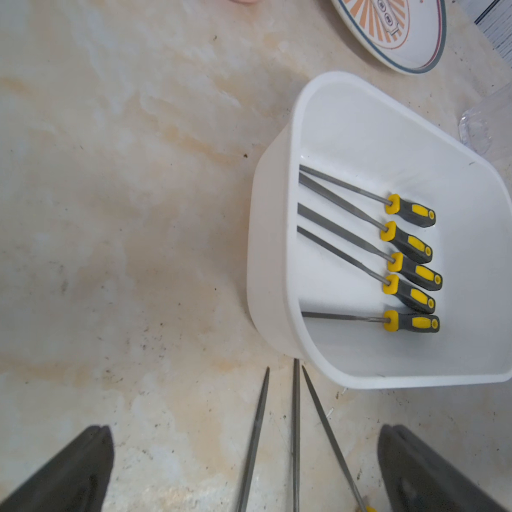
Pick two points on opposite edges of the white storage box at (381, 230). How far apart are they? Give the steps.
Actual size ≈ 16.3 cm
Edge pixels: (375, 88), (389, 387)
Size in the image = √((389 − 375)² + (387 − 88)²) = 299 px
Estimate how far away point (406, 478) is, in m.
0.07
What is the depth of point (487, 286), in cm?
24.9
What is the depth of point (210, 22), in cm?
19.9
